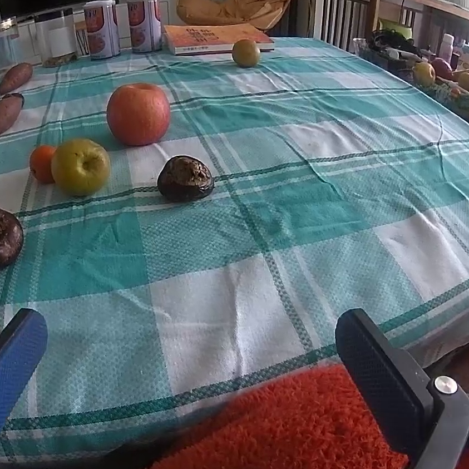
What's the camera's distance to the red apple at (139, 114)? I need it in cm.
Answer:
About 31.8 cm.
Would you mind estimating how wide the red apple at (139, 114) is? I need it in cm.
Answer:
roughly 6.4 cm
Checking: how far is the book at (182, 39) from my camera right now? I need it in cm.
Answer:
61.9 cm.
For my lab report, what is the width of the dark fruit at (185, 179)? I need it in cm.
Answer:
Maybe 4.3 cm.
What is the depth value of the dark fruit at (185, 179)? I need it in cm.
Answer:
The depth is 26.0 cm.
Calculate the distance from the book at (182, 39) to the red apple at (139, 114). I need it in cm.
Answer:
It comes to 39.3 cm.
